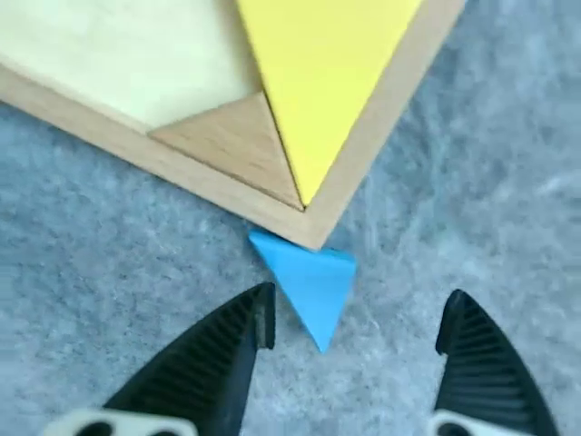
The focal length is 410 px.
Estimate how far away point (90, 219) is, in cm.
12.7
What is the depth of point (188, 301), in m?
0.139
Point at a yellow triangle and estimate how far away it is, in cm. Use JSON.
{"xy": [323, 52], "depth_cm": 10.2}
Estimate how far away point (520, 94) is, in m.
0.113
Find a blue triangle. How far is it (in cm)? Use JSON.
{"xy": [315, 279], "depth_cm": 12.6}
